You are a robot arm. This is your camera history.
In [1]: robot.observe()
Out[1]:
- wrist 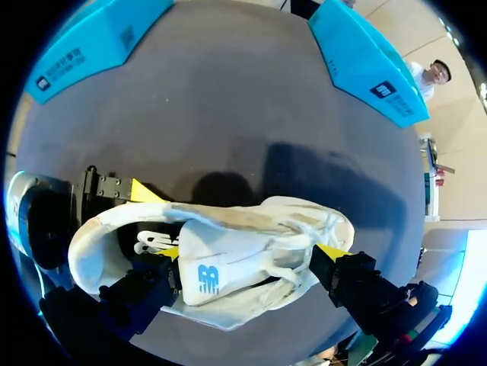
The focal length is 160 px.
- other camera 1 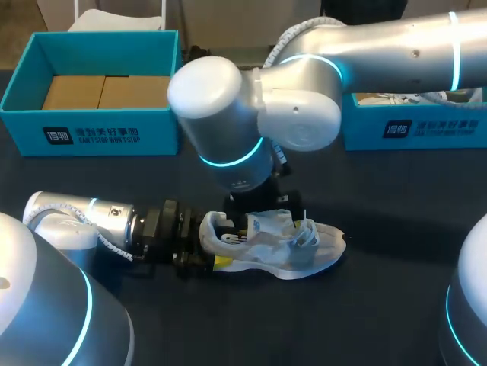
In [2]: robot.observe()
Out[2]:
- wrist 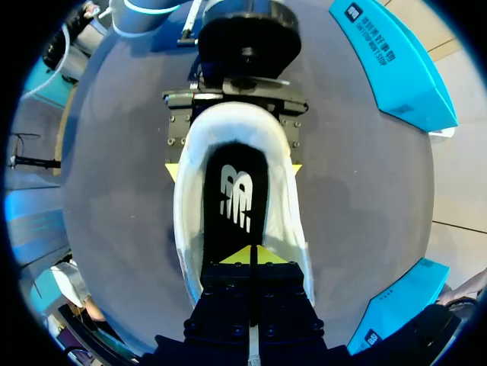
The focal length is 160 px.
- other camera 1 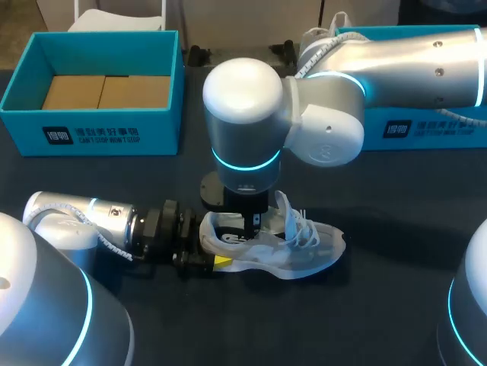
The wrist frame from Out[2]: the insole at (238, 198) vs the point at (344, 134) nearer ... the insole at (238, 198)
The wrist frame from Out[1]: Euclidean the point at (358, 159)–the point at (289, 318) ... 12.2 inches
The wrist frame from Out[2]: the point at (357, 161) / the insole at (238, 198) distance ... 7.3 inches
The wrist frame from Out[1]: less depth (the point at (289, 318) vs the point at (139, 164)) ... the point at (139, 164)
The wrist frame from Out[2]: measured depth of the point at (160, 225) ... 6.7 inches
